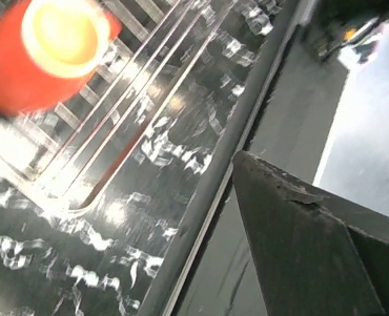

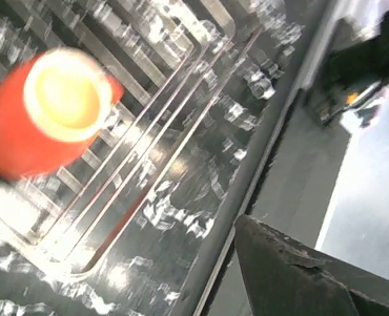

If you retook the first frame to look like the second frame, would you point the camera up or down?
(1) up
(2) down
1
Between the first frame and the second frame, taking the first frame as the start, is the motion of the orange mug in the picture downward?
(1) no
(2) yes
2
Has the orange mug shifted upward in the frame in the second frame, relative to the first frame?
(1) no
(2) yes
1
